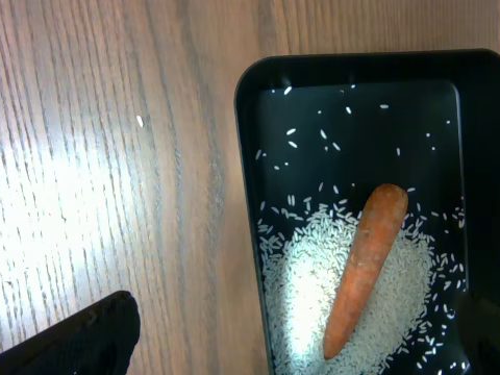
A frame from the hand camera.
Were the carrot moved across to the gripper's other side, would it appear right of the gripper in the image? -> no
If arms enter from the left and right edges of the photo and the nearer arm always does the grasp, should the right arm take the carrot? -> yes
